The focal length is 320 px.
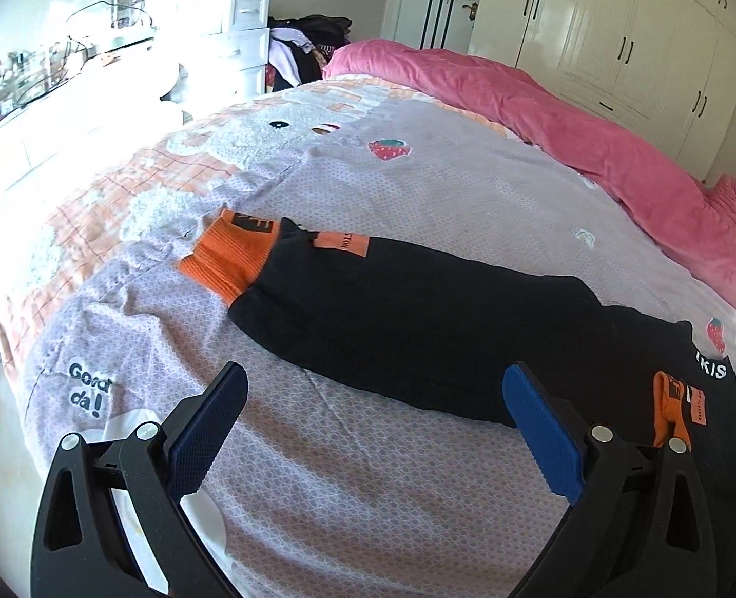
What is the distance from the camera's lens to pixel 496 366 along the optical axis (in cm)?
18.6

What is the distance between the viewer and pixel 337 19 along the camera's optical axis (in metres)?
1.458

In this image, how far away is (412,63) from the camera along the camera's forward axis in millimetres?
611

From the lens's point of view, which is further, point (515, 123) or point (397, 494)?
point (515, 123)

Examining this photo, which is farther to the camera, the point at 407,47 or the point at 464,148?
the point at 407,47

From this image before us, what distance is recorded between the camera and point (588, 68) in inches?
56.66

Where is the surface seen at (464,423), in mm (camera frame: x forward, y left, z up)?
(169, -56, -74)

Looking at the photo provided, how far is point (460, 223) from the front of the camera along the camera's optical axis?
0.942ft

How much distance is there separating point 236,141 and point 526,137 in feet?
1.739

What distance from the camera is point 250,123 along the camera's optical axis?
0.394 m

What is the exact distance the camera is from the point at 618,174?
0.417 meters

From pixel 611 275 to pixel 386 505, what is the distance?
337mm

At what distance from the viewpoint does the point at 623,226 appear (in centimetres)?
36.7

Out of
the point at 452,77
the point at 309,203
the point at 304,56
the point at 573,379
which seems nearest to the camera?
the point at 573,379

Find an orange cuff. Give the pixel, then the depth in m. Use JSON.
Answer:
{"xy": [230, 261], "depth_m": 0.192}

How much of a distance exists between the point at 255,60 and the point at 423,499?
1.576 m

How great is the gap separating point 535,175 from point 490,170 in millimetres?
83

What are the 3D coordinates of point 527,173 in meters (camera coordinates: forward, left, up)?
(0.389, -0.231, 0.179)
